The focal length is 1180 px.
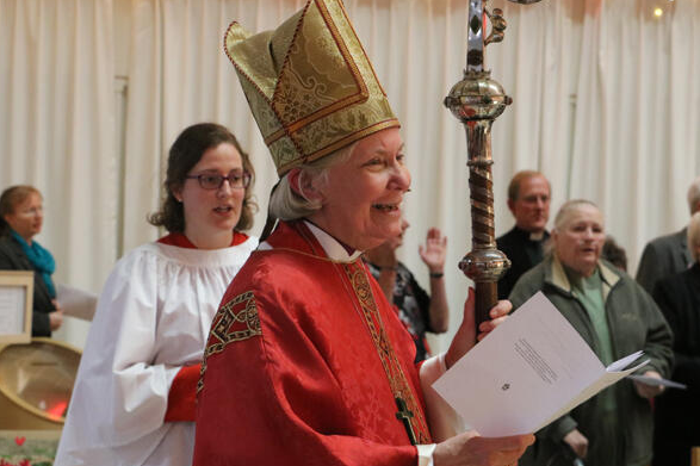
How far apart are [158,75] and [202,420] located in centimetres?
591

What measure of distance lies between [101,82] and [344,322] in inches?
228

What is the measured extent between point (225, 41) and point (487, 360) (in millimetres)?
948

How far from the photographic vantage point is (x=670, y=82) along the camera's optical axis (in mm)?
8081

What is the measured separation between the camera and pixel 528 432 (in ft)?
7.04

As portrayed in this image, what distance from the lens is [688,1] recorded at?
804cm

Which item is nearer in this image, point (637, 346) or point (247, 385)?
point (247, 385)

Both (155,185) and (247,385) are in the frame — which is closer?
(247,385)

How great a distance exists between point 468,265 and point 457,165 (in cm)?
574

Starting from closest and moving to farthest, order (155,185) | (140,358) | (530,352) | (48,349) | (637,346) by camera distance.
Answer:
(530,352), (140,358), (637,346), (48,349), (155,185)

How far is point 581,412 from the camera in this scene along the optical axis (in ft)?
15.8

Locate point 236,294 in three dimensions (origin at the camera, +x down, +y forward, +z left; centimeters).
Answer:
(12, 223, 21)

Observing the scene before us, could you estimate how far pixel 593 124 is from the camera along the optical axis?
809 centimetres

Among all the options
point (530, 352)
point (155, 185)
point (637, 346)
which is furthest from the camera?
point (155, 185)

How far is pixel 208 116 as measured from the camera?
7842mm

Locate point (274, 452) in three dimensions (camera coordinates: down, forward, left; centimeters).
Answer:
(39, 209, 13)

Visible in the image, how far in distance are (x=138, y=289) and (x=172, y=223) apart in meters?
0.31

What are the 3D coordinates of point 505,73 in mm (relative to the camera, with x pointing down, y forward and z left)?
(-1094, 8032, -1061)

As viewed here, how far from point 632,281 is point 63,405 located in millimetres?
2752

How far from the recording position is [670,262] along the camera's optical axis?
19.7ft

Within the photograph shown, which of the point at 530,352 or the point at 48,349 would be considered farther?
the point at 48,349

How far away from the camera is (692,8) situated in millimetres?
8055

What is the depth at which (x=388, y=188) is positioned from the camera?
2305 mm
